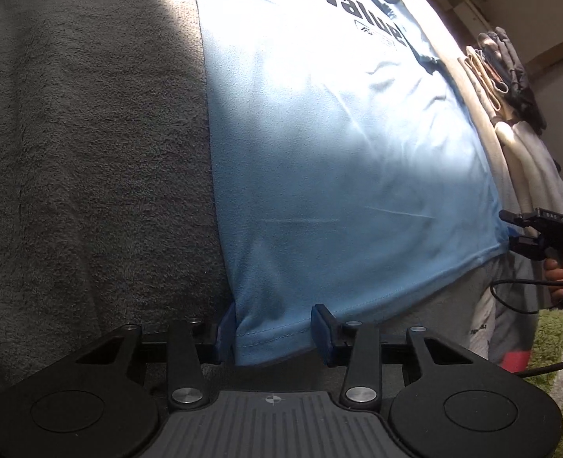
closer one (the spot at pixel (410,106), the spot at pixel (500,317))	The spot at pixel (410,106)
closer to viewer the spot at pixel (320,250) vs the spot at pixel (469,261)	The spot at pixel (320,250)
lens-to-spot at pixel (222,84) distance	6.7 inches
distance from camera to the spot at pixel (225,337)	4.0 inches
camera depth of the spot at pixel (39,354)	3.3 inches
